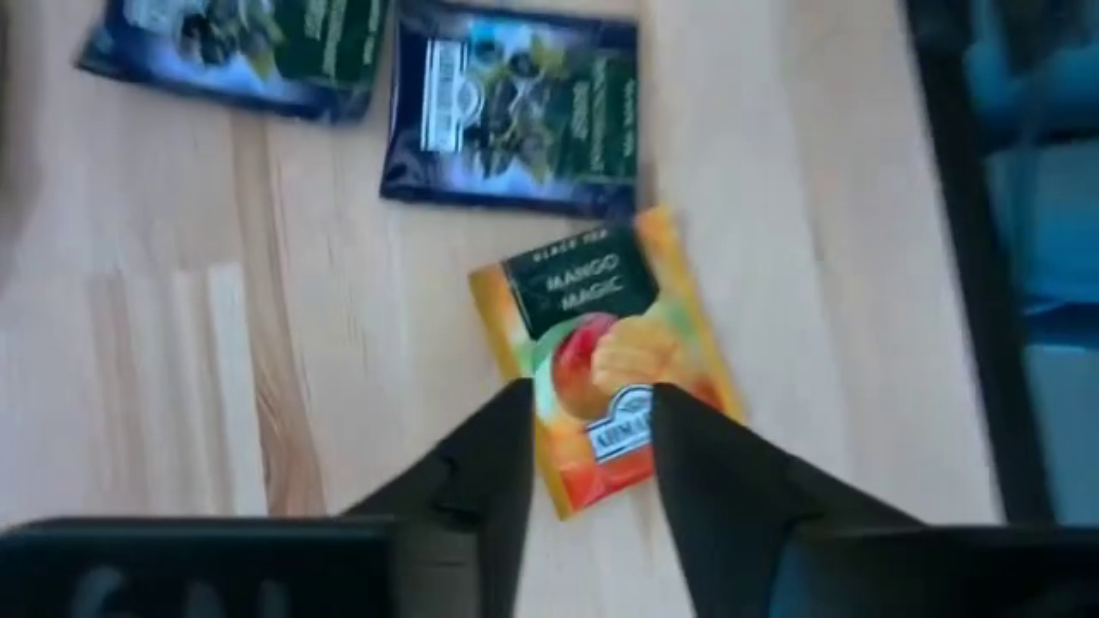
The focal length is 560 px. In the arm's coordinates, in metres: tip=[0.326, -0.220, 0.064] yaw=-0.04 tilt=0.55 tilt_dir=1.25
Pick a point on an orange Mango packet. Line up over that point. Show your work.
Orange Mango packet: at (600, 351)
Where the gripper would land: (560, 411)
Error right in the image ≈ 0.011 m
Error up in the image ≈ 0.017 m
Image right, in the arm's axes = (cos(yaw), sin(yaw)) = (cos(-0.04), sin(-0.04)) = (0.999, -0.040)
Image up, in the arm's axes = (-sin(yaw), cos(yaw)) = (0.040, 0.999)
Move = error right × image right + error up × image up = 0.011 × (0.999, -0.040) + 0.017 × (0.040, 0.999) = (0.012, 0.017) m
Target = tip + move = (0.326, -0.220) + (0.012, 0.017) = (0.338, -0.203) m
Distance to move = √(0.012² + 0.017²) = 0.021 m
Lined up already (within 0.02 m)? 0.021 ≥ 0.02, so no
